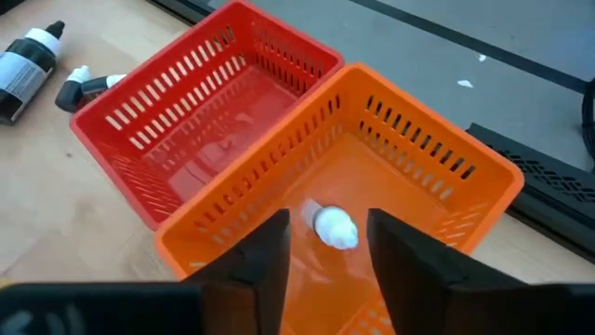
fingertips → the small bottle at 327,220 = 6.6 centimeters
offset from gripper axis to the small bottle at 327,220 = right 0.6 centimeters, down 3.3 centimeters
